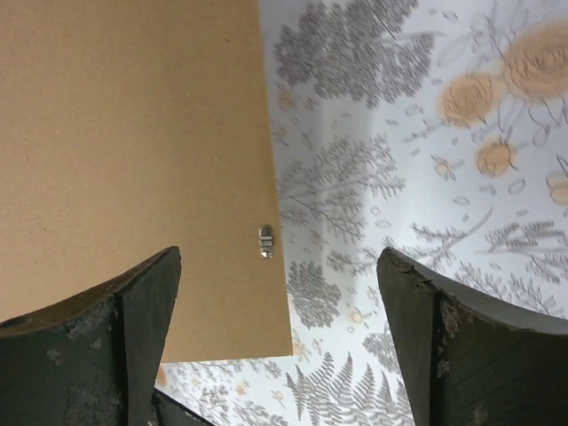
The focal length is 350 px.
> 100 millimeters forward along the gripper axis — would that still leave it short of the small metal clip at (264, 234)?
No
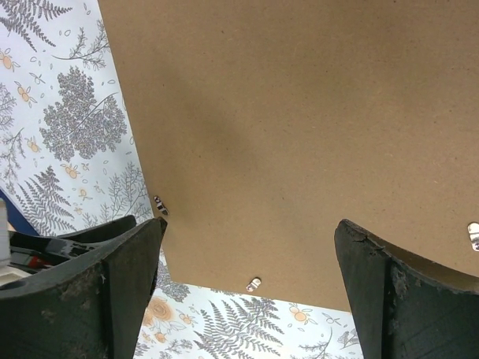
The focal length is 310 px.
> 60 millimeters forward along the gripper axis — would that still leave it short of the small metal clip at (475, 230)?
No
